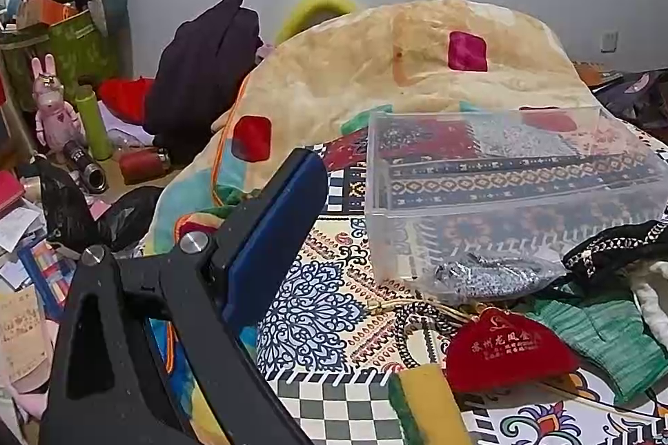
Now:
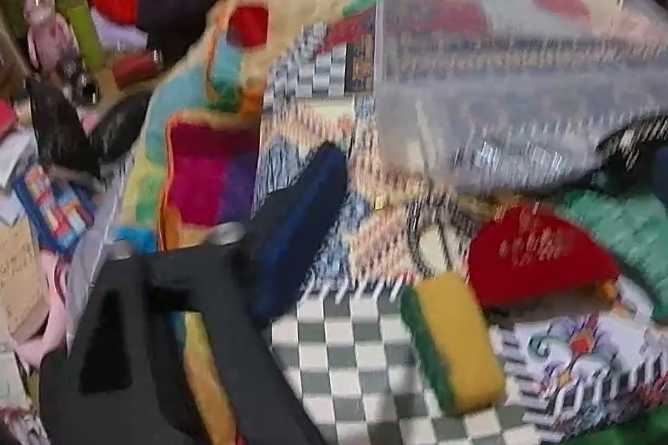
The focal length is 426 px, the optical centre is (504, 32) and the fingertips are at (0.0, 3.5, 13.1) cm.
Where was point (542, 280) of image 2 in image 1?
[511, 371]
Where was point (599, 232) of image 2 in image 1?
[563, 332]
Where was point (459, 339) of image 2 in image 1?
[436, 416]
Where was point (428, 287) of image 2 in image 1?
[412, 373]
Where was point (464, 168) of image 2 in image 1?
[445, 279]
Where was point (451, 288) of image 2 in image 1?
[432, 375]
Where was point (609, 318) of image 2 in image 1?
[574, 403]
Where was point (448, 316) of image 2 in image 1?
[427, 397]
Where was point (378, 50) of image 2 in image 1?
[370, 171]
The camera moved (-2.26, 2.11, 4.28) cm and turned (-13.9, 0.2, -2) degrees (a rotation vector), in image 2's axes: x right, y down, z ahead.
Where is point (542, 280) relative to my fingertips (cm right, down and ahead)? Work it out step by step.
In image 1: (511, 371)
Lens distortion: too large to triangulate
Depth by eye ≈ 18.1 cm
Right of the camera ≈ 1.8 cm
Down from the camera ≈ 12.1 cm
From the fingertips = (right, down, depth) - fingertips = (1.8, 12.1, 18.1) - (0.0, 3.5, 13.1) = (1.8, 8.6, 5.0) cm
Would closing now pinch that exact spot? no
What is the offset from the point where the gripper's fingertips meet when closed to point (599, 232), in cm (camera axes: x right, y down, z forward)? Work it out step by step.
In image 1: (563, 332)
Lens distortion: large, but it has little effect on this depth
With the camera's turn undone = (563, 332) rotated by (13.9, -0.2, 2) degrees = (547, 199)
Parallax in x = 547 - 599 = -52 px
Pixels from centre = 547 - 504 = 43 px
Depth = (focal length * move right - pixels from centre * move ahead) / parallax = (426 * (-2.26) - 43 * 4.28) / (-52) = (-962.76 - 184.04) / (-52) = -1146.8 / (-52) = 22.1 cm
Right of the camera ≈ 5.5 cm
Down from the camera ≈ 11.5 cm
From the fingertips = (right, down, depth) - fingertips = (5.5, 11.5, 22.1) - (0.0, 3.5, 13.1) = (5.5, 8.0, 9.0) cm
Would closing now pinch that exact spot? no
